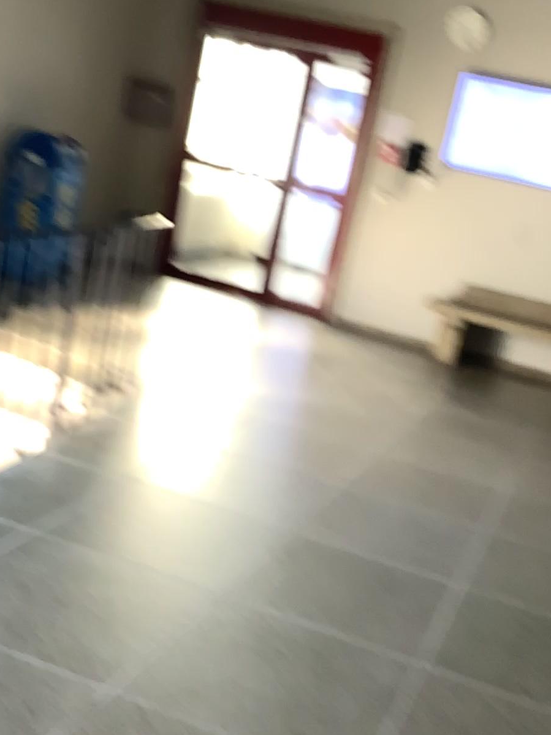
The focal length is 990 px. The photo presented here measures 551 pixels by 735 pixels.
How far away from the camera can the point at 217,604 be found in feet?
10.2

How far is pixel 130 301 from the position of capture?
15.7 ft

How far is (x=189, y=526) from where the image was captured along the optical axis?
367 cm

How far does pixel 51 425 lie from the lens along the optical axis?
440cm

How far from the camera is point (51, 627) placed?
2781 millimetres

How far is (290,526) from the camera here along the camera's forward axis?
3.87 meters

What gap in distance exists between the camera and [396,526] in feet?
13.4

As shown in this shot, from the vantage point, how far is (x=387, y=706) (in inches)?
106

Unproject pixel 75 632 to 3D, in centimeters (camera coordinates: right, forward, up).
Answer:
(-56, 278, -74)

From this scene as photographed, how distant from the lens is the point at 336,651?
295 centimetres
